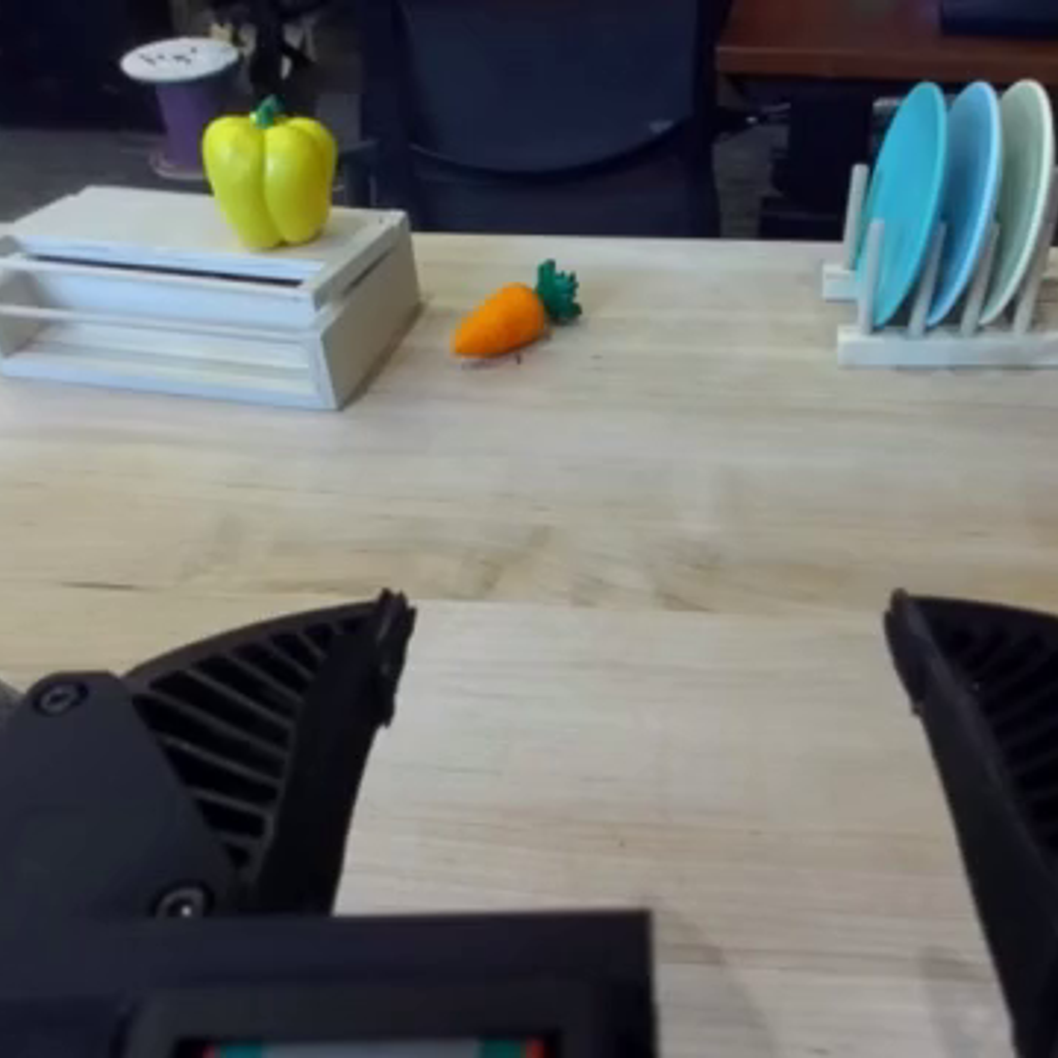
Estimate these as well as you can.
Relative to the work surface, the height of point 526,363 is 0.0 centimetres.
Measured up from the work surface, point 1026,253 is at 6.6 centimetres.
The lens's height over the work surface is 28.8 centimetres.
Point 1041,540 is 0.0 centimetres above the work surface.
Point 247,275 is 4.9 centimetres above the work surface.
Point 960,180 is 9.1 centimetres above the work surface.
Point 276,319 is 3.5 centimetres above the work surface.
